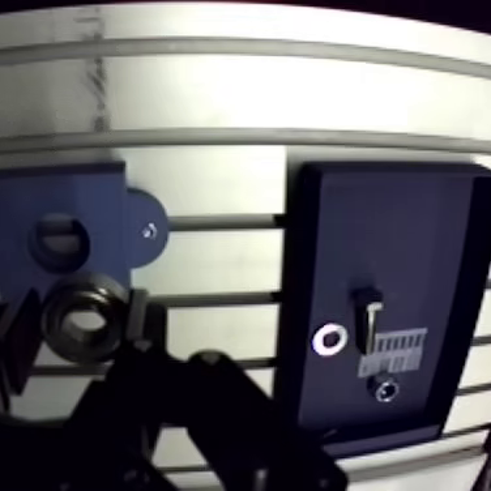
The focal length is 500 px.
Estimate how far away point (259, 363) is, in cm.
33.4
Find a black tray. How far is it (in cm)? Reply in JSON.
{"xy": [451, 222], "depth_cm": 28.6}
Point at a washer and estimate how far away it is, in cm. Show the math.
Pixel: (329, 341)
Edges: (316, 353), (342, 327)
Size in the image = sqrt((342 - 316)^2 + (353 - 327)^2) = 37 px
Physical size ≈ 2.4 cm
Distance = focal length * physical size / size in the image = 500 * 2.4 / 37 = 32.4 cm
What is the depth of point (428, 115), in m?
0.264
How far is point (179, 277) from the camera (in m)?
0.298
